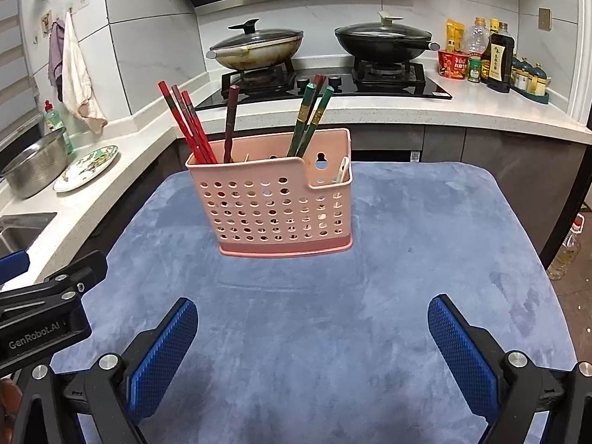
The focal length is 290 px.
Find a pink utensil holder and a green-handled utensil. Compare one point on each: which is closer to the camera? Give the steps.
Pink utensil holder: pixel (274, 205), depth ≈ 32.4 cm
Green-handled utensil: pixel (328, 90), depth ≈ 23.5 cm
Compare the depths: 23.5 < 32.4
Answer: green-handled utensil
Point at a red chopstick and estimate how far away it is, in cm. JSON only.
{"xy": [192, 144], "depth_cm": 31.5}
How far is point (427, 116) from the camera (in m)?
0.64
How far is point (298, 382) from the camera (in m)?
0.25
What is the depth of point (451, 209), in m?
0.42
